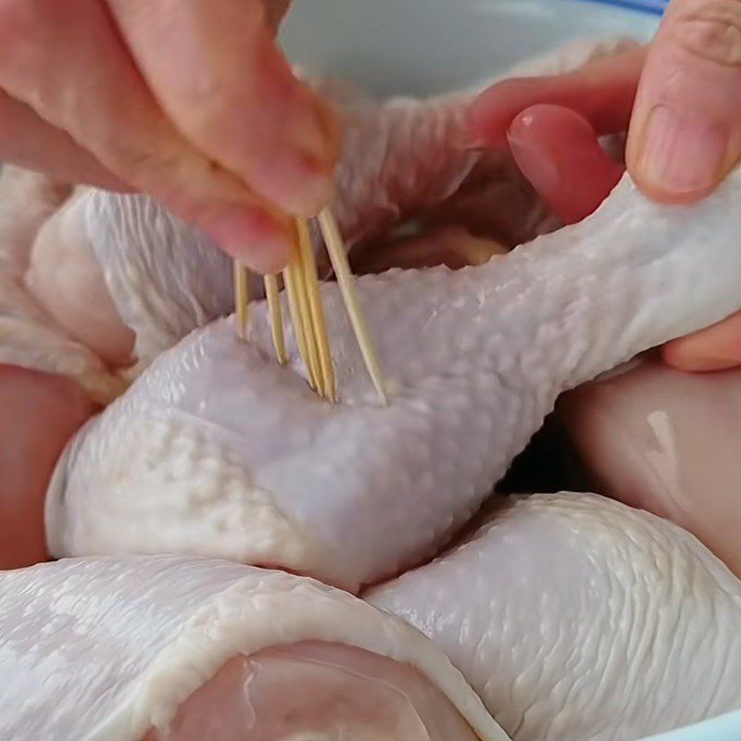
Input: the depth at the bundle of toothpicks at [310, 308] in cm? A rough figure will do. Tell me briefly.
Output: Approximately 30 cm.
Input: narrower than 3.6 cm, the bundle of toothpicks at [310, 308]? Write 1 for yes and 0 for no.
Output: 1
